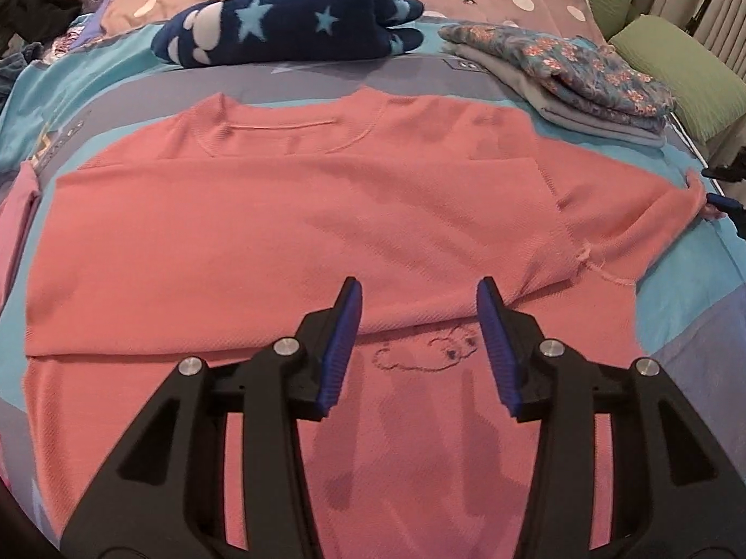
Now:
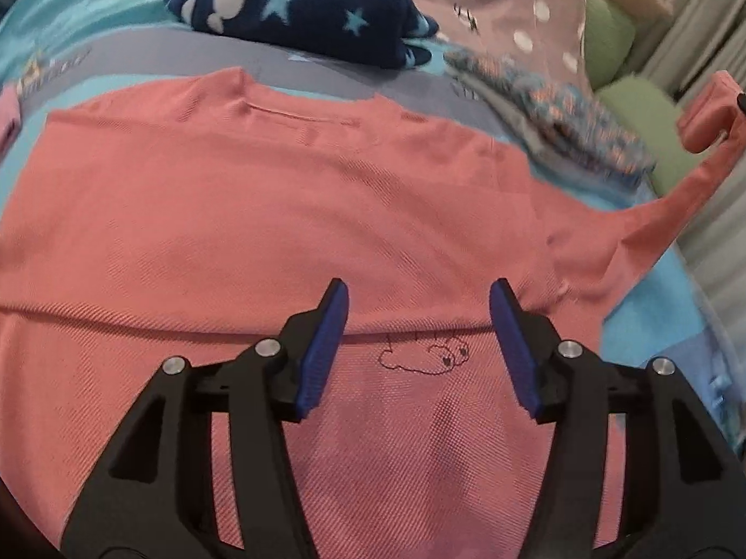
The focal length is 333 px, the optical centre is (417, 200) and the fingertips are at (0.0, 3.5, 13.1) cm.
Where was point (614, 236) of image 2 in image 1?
[641, 187]
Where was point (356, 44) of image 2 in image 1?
[333, 42]
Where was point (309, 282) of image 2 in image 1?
[312, 286]
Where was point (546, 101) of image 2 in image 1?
[540, 54]
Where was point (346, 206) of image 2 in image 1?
[337, 206]
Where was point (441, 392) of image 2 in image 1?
[447, 388]
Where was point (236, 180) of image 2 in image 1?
[226, 203]
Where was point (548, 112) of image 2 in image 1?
[543, 65]
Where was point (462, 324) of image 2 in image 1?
[466, 312]
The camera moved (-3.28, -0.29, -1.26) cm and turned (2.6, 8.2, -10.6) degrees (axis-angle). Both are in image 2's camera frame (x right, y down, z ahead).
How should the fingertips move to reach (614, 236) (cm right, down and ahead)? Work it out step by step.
In image 1: (641, 187)
Lens distortion: too large to triangulate
Depth ~ 28.7 cm
Right of the camera ~ 19.6 cm
Down from the camera ~ 3.5 cm
Offset = (right, down, depth) - fingertips = (19.6, 3.5, 28.7) - (0.0, 3.5, 13.1) = (19.6, 0.0, 15.6) cm
Would closing now pinch that exact spot? no
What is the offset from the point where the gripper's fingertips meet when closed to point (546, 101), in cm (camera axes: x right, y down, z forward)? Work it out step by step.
In image 1: (540, 54)
Lens distortion: too large to triangulate
Depth ~ 30.2 cm
Right of the camera ~ 12.8 cm
Down from the camera ~ -9.8 cm
Offset = (right, down, depth) - fingertips = (12.8, -9.8, 30.2) - (0.0, 3.5, 13.1) = (12.8, -13.3, 17.1) cm
Would closing now pinch that exact spot? no
